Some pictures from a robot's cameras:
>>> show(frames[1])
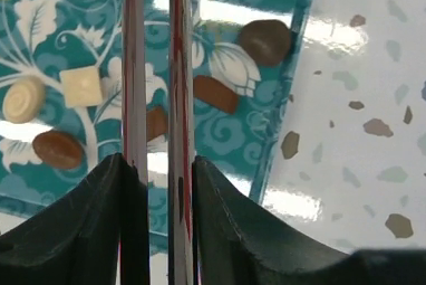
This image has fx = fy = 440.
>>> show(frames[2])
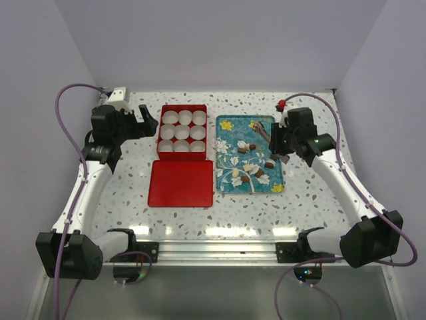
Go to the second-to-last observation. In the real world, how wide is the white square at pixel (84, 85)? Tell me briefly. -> 28 mm
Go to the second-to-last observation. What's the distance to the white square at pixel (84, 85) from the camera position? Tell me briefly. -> The white square at pixel (84, 85) sits about 310 mm away.
